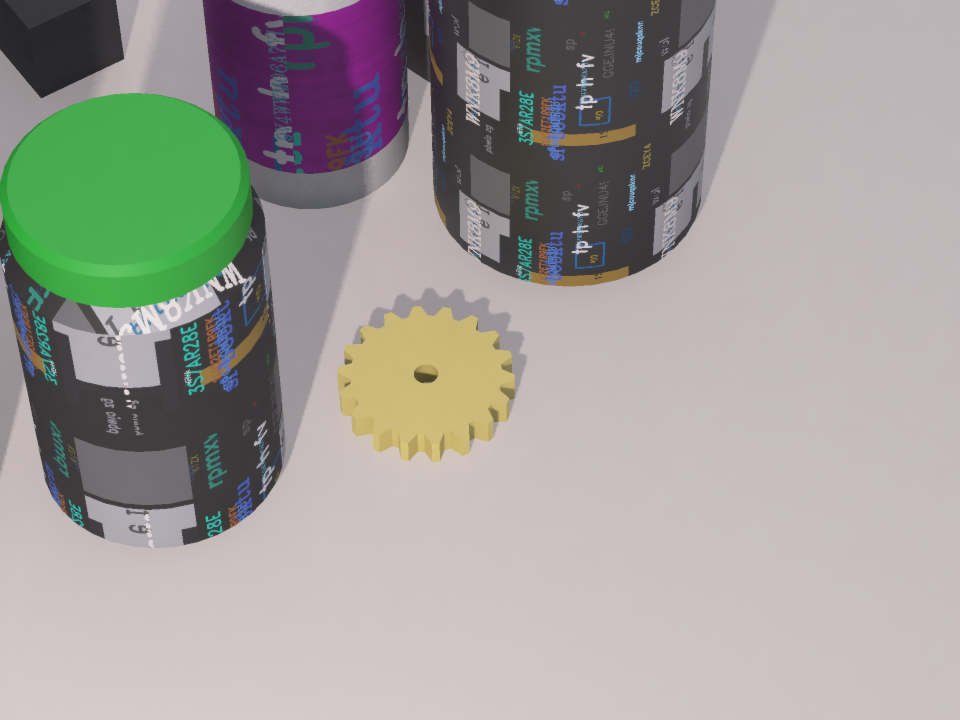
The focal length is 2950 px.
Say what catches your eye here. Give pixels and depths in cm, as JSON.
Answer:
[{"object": "gear", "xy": [426, 383], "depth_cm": 79.4}]

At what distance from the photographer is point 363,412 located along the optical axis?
2.585ft

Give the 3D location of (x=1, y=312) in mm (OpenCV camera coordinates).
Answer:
(-133, -13, 821)

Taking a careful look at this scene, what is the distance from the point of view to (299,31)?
2.590 ft

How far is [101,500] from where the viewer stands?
2.463ft

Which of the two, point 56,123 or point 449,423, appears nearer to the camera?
point 56,123

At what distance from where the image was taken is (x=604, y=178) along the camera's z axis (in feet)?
2.575

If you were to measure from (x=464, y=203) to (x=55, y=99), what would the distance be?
0.140 meters

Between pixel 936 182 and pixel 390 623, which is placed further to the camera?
pixel 936 182

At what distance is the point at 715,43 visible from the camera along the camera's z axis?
88.6 cm

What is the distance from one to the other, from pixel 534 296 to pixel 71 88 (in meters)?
0.159

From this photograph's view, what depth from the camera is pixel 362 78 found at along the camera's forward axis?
0.811 metres

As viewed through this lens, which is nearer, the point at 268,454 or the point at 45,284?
the point at 45,284

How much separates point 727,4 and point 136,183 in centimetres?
26.1

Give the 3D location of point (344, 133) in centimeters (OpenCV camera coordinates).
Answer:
(-3.8, -6.3, 82.3)

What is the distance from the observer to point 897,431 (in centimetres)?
79.3

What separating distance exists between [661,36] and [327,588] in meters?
0.166

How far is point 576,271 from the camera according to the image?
0.813 metres
